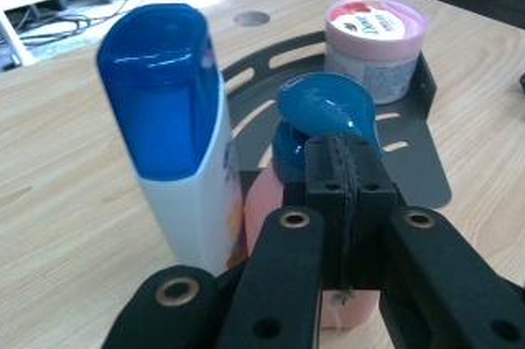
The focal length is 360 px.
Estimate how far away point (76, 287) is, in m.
0.222
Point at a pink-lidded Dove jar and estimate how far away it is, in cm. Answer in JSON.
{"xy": [374, 25], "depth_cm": 32.7}
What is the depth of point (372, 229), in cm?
8.2
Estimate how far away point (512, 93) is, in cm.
38.1
